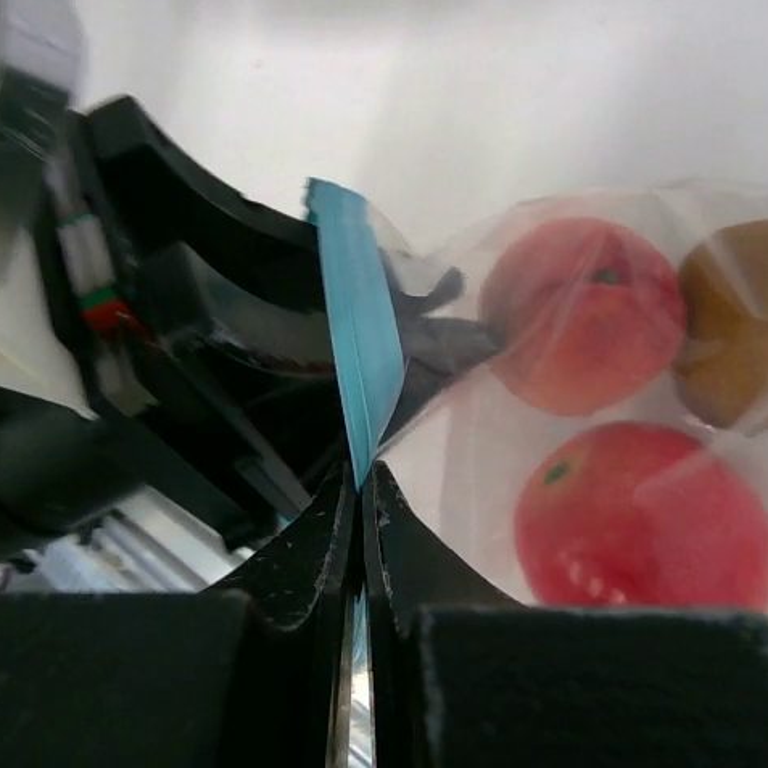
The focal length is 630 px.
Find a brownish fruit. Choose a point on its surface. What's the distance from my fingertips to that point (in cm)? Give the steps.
Where the fingertips would meet: at (360, 472), depth ≈ 14.9 cm
Brownish fruit: at (760, 361), depth ≈ 23.2 cm
Ahead = object depth - fingertip depth = 23.2 - 14.9 = 8.3 cm
Right of the fingertips ≈ 14.6 cm
Down from the fingertips ≈ -3.0 cm
Straight-line distance = sqrt(ahead^2 + right^2 + down^2) = sqrt(8.3^2 + 14.6^2 + (-3.0)^2) = 17.1 cm
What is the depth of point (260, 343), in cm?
12.4
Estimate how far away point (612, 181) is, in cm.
26.8
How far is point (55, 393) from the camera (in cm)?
10.9
